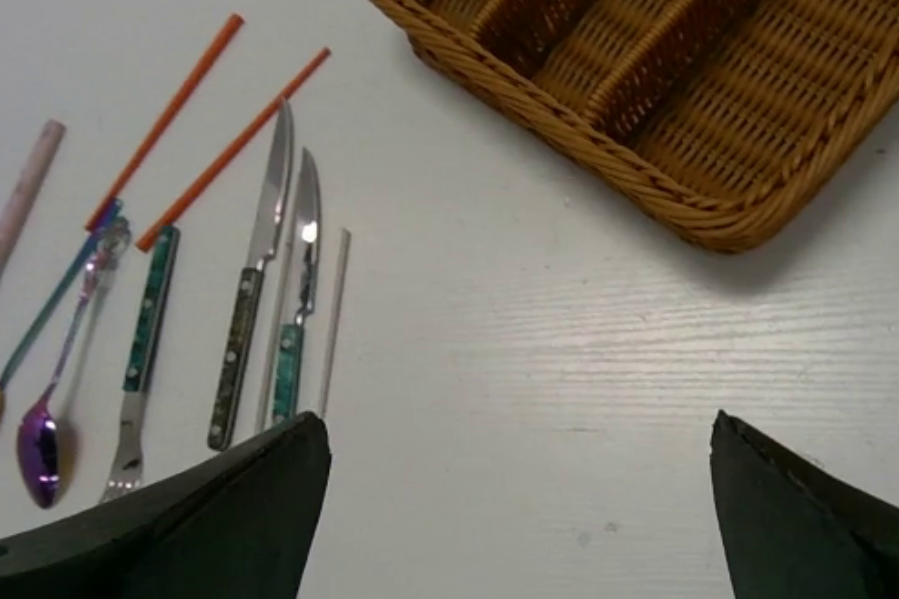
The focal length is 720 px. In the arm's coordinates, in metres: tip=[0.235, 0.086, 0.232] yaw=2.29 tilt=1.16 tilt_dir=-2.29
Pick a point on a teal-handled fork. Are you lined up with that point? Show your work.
Teal-handled fork: at (139, 343)
Spot straight below the gripper: (667, 493)
Offset right in the picture ≈ -0.337 m
Offset up in the picture ≈ 0.097 m
Picture right, in the arm's axes = (cos(yaw), sin(yaw)) = (cos(2.29), sin(2.29)) = (-0.659, 0.752)
Picture up, in the arm's axes = (-sin(yaw), cos(yaw)) = (-0.752, -0.659)
Move = offset right * picture right + offset up * picture up = -0.337 * (-0.659, 0.752) + 0.097 * (-0.752, -0.659) = (0.149, -0.317) m
Target = tip + move = (0.235, 0.086) + (0.149, -0.317) = (0.384, -0.231) m
Length of the move = sqrt(0.149^2 + (-0.317)^2) = 0.350 m
Lined up (within 0.02 m)? 0.350 >= 0.02, so no
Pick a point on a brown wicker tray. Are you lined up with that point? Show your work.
Brown wicker tray: at (512, 88)
Spot straight below the gripper: (667, 493)
Offset right in the picture ≈ -0.062 m
Offset up in the picture ≈ 0.196 m
Picture right, in the arm's axes = (cos(yaw), sin(yaw)) = (cos(2.29), sin(2.29)) = (-0.659, 0.752)
Picture up, in the arm's axes = (-sin(yaw), cos(yaw)) = (-0.752, -0.659)
Move = offset right * picture right + offset up * picture up = -0.062 * (-0.659, 0.752) + 0.196 * (-0.752, -0.659) = (-0.107, -0.176) m
Target = tip + move = (0.235, 0.086) + (-0.107, -0.176) = (0.128, -0.090) m
Length of the move = sqrt((-0.107)^2 + (-0.176)^2) = 0.206 m
Lined up (within 0.02 m)? 0.206 >= 0.02, so no
